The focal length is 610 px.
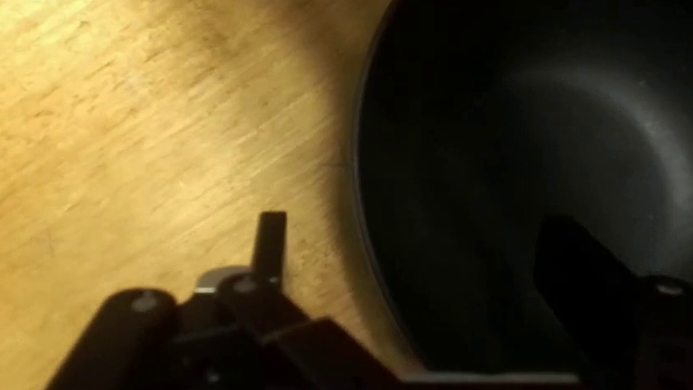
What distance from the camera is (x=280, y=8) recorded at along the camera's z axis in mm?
231

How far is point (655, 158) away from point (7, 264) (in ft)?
0.789

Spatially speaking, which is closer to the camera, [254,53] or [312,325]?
[312,325]

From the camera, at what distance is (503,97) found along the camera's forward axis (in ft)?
0.757

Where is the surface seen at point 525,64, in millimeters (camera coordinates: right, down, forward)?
(67, -49, 230)

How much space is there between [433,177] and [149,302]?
13.3 cm

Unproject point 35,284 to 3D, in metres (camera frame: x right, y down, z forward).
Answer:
(-0.112, 0.032, 0.213)

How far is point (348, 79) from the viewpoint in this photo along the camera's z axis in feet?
0.757

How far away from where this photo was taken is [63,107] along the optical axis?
8.63 inches

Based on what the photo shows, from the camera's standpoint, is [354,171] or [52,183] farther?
[52,183]

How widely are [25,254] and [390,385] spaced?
0.576ft

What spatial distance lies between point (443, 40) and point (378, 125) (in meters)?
0.041

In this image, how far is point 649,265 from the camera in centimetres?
23.0

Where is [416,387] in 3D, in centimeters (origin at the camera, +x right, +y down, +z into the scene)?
(1.0, 2.7, 8.6)

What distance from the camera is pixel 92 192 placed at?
0.714 ft

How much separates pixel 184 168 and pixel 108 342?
12.8 centimetres

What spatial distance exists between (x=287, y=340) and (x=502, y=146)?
0.506ft

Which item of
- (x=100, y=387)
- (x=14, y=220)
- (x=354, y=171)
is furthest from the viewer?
(x=14, y=220)

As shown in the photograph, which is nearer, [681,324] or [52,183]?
[681,324]

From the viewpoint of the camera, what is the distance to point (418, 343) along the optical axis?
15.9 cm

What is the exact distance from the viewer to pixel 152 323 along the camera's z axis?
0.105 metres

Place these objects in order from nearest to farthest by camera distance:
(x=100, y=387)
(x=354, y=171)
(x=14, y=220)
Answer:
(x=100, y=387) → (x=354, y=171) → (x=14, y=220)

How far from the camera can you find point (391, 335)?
22.4 centimetres
